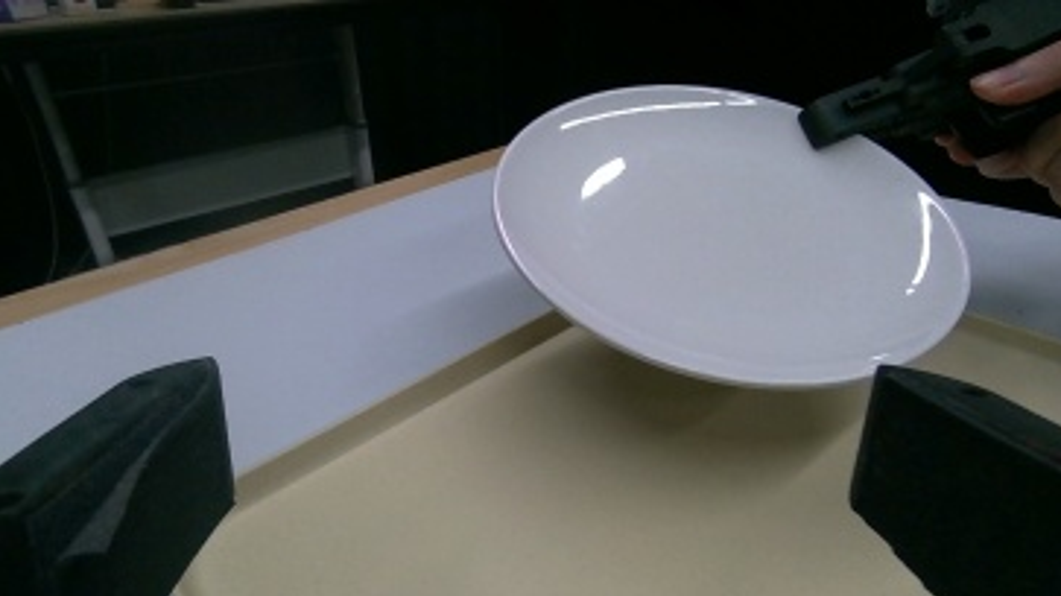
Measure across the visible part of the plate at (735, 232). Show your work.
Physical size ≈ 20.5 cm
Opposite edges: (494, 177), (967, 296)
Size in the image = √((967 - 494)² + (296 - 177)²) = 488 px
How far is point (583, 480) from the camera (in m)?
0.26
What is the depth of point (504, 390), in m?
0.32
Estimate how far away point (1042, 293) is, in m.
0.38
